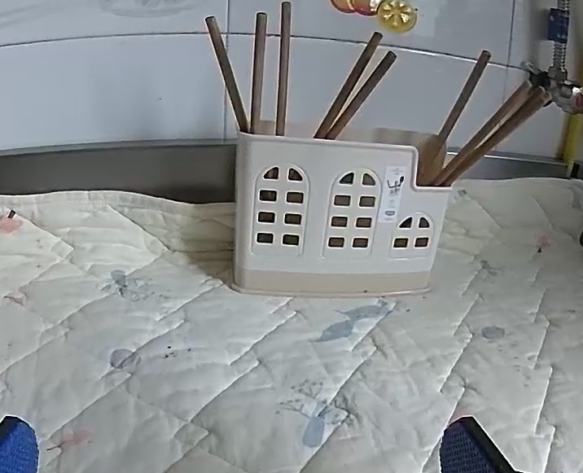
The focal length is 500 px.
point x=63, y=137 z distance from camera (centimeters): 45
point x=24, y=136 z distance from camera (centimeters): 44
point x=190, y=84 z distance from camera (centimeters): 47
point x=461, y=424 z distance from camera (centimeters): 10
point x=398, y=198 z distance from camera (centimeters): 43
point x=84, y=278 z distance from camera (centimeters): 44
